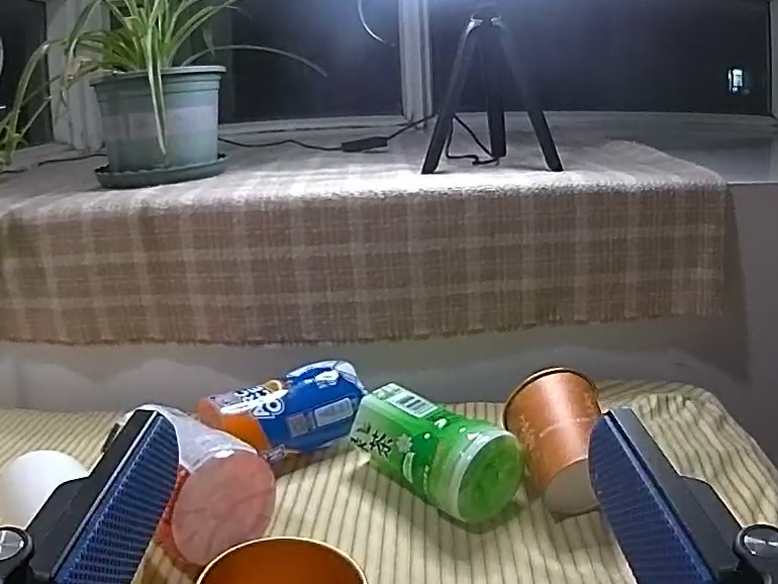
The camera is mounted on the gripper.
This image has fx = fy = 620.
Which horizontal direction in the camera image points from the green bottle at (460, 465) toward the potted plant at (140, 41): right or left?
left
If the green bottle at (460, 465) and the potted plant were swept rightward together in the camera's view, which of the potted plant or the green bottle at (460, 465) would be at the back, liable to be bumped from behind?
the potted plant
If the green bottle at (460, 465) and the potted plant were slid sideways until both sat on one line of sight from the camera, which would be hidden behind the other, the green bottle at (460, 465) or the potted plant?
the potted plant
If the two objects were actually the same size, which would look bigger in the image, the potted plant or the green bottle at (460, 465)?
the green bottle
